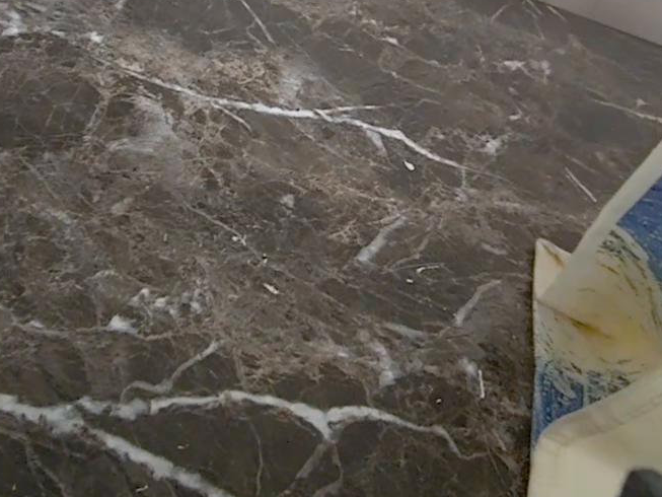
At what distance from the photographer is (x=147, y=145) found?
0.329 meters

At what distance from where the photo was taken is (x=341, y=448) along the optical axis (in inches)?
11.33

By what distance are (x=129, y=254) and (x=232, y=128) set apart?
0.308ft

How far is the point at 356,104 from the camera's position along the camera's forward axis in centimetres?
40.1

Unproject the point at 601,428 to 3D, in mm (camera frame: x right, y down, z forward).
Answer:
(102, 62, 287)

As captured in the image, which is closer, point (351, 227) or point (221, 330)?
point (221, 330)

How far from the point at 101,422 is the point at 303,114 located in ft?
0.632

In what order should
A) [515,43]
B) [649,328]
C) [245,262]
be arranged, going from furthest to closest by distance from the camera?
[515,43]
[649,328]
[245,262]

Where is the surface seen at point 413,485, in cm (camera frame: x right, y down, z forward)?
(3.1, 8.4, 29.2)

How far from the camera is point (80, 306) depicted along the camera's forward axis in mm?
275

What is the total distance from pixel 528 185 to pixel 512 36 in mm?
144

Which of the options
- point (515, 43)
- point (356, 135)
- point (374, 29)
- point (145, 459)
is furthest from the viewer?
point (515, 43)

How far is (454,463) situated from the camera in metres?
0.305

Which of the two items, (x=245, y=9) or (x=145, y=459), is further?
(x=245, y=9)

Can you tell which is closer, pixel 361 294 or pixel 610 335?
pixel 361 294

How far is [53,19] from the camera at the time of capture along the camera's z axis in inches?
13.79

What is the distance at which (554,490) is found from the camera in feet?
1.008

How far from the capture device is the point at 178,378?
277mm

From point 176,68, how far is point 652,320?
0.863 feet

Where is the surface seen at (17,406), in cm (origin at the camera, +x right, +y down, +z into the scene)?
(-11.3, 5.2, 24.8)

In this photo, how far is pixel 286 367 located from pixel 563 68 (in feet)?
1.084

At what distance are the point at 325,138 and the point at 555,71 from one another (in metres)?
0.217

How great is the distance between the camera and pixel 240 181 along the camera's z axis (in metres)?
0.339
